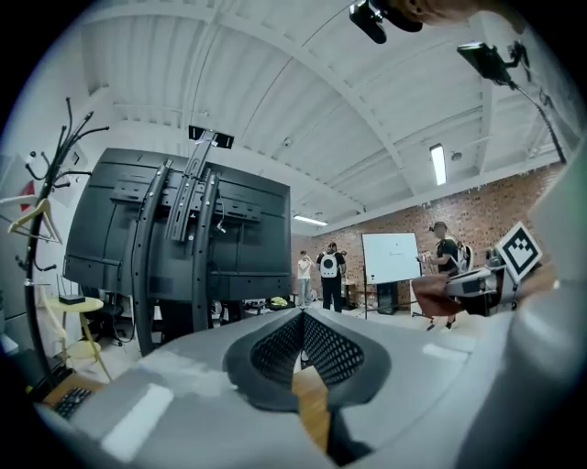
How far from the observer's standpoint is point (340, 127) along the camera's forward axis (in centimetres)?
147.4

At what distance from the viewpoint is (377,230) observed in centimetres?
325.9

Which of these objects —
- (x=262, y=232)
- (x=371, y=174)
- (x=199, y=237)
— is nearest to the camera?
(x=199, y=237)

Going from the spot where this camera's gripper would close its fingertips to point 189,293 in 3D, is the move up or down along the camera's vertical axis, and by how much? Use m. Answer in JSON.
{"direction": "down", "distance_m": 0.151}

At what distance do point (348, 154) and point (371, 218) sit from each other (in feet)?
6.688

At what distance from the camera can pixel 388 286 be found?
8.766ft

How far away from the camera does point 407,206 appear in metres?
2.658

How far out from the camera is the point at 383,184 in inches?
101.67

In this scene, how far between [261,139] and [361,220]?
3134mm

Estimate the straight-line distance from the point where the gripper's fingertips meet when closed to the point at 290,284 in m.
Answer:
0.638

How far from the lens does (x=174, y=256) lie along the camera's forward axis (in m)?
0.423

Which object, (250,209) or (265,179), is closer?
(250,209)

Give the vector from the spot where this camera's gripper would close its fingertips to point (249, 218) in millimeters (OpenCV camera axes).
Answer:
(-209, -141, 465)

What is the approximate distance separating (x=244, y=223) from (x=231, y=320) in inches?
57.58

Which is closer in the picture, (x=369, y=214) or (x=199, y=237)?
(x=199, y=237)

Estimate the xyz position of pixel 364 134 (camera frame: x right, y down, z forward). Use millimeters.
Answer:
(951, -1448, 1521)

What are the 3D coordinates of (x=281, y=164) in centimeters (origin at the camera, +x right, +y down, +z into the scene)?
(-24.2, -124.5, 213.6)

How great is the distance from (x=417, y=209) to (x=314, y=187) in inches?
96.05

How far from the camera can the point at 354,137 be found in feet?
5.271

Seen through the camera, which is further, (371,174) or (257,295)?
(371,174)

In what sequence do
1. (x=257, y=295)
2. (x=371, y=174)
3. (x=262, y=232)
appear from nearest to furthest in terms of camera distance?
(x=257, y=295)
(x=262, y=232)
(x=371, y=174)

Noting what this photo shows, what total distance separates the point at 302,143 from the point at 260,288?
2.012m

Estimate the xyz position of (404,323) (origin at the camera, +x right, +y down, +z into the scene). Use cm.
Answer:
(201.2, 158.6, 192.8)

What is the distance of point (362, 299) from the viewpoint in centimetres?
324.0

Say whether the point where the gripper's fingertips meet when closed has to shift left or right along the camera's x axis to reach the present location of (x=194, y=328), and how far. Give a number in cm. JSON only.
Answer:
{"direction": "left", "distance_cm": 33.4}

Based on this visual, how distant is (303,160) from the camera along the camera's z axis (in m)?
2.122

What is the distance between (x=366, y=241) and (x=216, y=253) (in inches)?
87.76
